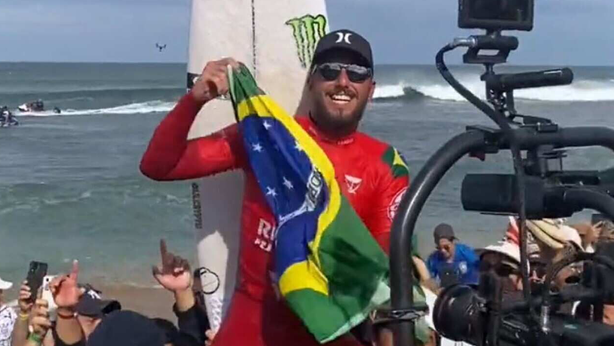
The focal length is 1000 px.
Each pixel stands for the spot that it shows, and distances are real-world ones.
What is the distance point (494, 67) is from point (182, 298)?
2.54m

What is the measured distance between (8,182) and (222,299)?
1554 cm

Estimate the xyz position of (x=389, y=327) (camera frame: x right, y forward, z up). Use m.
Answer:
(0.14, 1.71, -0.26)

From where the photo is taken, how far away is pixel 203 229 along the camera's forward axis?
381 centimetres

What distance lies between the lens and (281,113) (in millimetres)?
3199

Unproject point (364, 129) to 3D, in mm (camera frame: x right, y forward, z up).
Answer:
(1422, 24830, 1089)

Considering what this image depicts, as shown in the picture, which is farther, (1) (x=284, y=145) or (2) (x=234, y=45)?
(2) (x=234, y=45)

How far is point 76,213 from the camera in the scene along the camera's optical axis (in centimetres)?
1571

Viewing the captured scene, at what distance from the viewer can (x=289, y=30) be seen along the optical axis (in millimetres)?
3877

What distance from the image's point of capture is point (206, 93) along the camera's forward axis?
118 inches

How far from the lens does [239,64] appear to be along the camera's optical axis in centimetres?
326

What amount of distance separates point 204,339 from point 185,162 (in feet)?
3.46

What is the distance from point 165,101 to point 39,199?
2595 centimetres

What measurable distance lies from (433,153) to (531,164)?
0.16 metres

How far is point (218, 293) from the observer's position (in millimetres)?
3785

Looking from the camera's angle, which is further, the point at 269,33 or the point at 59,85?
the point at 59,85

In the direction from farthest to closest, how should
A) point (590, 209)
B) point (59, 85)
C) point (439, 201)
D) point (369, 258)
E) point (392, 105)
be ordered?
1. point (59, 85)
2. point (392, 105)
3. point (439, 201)
4. point (369, 258)
5. point (590, 209)

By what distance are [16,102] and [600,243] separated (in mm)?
44312

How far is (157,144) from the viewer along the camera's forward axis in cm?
302

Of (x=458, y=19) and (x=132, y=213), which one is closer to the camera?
(x=458, y=19)

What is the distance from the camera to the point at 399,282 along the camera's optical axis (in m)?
1.62

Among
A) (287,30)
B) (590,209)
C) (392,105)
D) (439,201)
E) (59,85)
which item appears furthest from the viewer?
(59,85)

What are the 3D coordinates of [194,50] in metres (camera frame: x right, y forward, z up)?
(-0.45, 3.98, 0.49)
